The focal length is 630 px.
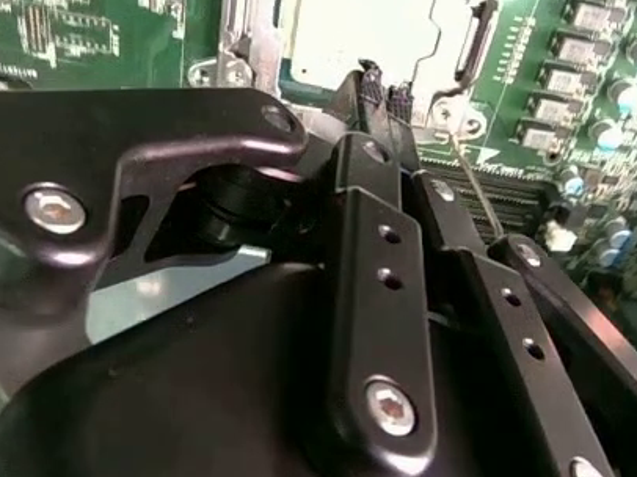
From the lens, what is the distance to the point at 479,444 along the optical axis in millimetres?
82

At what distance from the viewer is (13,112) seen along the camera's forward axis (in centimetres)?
8.5

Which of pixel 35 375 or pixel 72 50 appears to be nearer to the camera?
pixel 35 375

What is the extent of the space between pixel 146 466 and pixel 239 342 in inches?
0.85

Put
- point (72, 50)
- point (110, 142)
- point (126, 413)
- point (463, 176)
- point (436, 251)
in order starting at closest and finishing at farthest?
point (126, 413), point (110, 142), point (436, 251), point (72, 50), point (463, 176)

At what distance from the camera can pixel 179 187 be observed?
0.10m

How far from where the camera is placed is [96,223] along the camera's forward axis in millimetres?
77

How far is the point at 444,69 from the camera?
20.0 centimetres

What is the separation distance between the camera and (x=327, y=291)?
8.8 centimetres

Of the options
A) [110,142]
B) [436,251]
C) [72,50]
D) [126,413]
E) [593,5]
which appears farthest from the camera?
[72,50]

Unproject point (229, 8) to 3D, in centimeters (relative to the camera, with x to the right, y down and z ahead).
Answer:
(-2.7, -7.0, 19.1)

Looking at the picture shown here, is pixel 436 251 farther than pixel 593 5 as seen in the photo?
No

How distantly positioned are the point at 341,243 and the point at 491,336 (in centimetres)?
2.7

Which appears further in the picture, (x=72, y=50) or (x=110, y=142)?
(x=72, y=50)

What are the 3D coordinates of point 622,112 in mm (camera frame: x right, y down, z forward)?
(103, -43, 211)

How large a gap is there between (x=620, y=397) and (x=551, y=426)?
0.113ft

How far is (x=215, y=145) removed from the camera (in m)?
0.10

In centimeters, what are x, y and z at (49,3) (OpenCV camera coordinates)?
(-8.5, -7.4, 19.8)

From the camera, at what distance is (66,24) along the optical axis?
7.92 inches

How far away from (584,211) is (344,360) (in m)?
0.17

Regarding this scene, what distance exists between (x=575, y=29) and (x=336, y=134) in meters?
0.10

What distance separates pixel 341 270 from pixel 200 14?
5.49 inches

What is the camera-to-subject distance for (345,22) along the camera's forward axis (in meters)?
0.19
